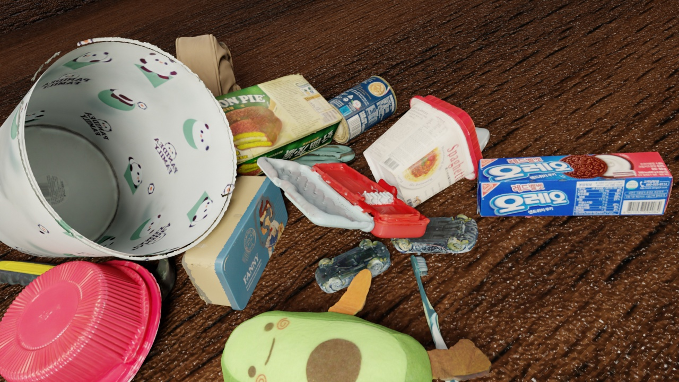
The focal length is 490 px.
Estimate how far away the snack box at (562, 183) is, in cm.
58.8
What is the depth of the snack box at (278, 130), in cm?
71.9
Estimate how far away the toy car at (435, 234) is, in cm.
58.1
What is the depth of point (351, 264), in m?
0.550
